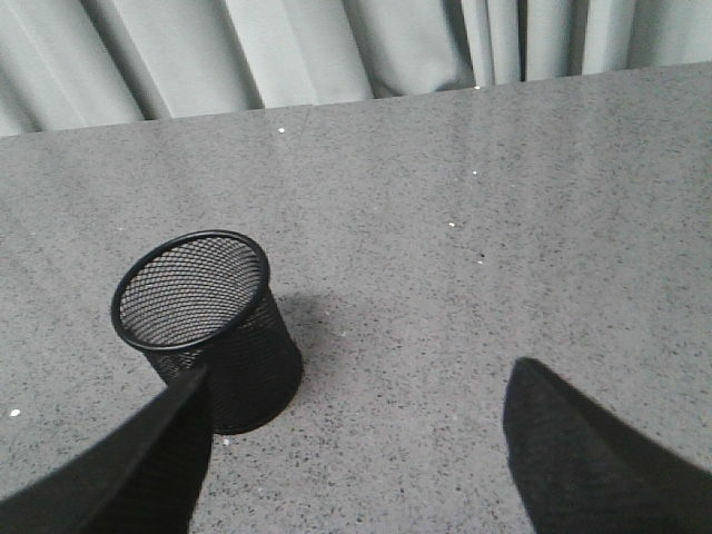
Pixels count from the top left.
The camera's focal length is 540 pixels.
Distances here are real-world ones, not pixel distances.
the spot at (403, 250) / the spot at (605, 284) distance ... 14.9 centimeters
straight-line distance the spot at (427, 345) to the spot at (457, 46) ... 39.1 centimeters
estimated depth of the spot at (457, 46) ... 61.5 centimeters
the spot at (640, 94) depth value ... 53.3 centimeters
